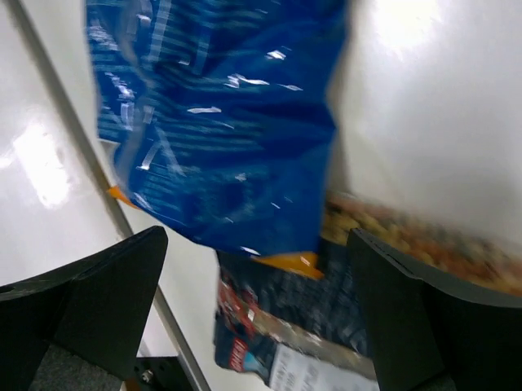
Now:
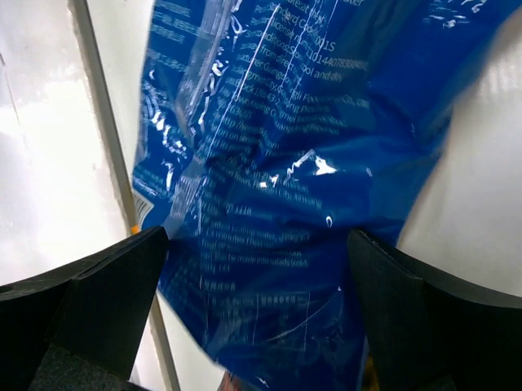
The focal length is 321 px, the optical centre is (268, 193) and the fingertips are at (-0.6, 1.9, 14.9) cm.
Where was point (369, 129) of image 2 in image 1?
[282, 18]
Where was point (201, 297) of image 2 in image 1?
[174, 194]
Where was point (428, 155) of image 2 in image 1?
[334, 26]
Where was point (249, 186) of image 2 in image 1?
[195, 90]
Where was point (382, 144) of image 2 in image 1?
[294, 28]
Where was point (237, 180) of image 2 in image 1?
[183, 87]
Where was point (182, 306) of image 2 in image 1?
[158, 206]
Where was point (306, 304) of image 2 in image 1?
[267, 174]
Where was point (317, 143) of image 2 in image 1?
[243, 40]
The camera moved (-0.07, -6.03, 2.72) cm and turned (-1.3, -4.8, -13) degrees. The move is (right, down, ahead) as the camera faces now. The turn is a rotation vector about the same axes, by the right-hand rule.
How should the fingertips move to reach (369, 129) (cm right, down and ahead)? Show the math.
Match in image 1: (282, 18)
Lens distortion: small
Without the rotation = (282, 18) rotated by (1.3, 4.8, 13) degrees = (350, 17)
Shift in y = 17 - 129 = -112 px
Pixels from centre = 17 - 193 = -176 px
Depth = (focal length × move down - pixels from centre × move ahead) / shift = (321 × (-6.03) - (-176) × 2.72) / (-112) = (-1935.63 - (-478.72)) / (-112) = -1456.91 / (-112) = 13.0 cm
Right of the camera = (x - centre x) × depth / focal length = (369 - 268) × 13.0 / 321 = 4.1 cm
Down from the camera = (y - centre y) × depth / focal length = (129 - 193) × 13.0 / 321 = -2.6 cm
Offset = (right, down, depth) - fingertips = (4.1, -2.6, 13.0) - (-0.6, 1.9, 14.9) = (4.7, -4.5, -1.9) cm
Between the fingers? no
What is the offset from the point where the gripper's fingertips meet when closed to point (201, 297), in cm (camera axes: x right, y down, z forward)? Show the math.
Match in image 1: (174, 194)
Lens distortion: small
Without the rotation = (174, 194) rotated by (1.3, 4.8, 13) degrees = (205, 169)
Shift in y = 169 - 297 = -128 px
Pixels from centre = 169 - 193 = -24 px
Depth = (focal length × move down - pixels from centre × move ahead) / shift = (321 × (-6.03) - (-24) × 2.72) / (-128) = (-1935.63 - (-65.28)) / (-128) = -1870.35 / (-128) = 14.6 cm
Right of the camera = (x - centre x) × depth / focal length = (201 - 268) × 14.6 / 321 = -3.0 cm
Down from the camera = (y - centre y) × depth / focal length = (297 - 193) × 14.6 / 321 = 4.7 cm
Offset = (right, down, depth) - fingertips = (-3.0, 4.7, 14.6) - (-0.6, 1.9, 14.9) = (-2.4, 2.8, -0.3) cm
Between the fingers? maybe
